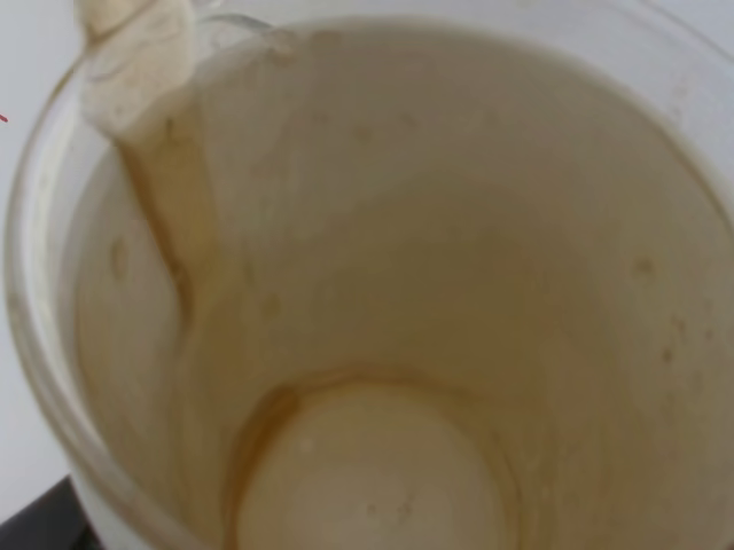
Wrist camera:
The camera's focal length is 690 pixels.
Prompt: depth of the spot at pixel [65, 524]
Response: 8.8 centimetres.

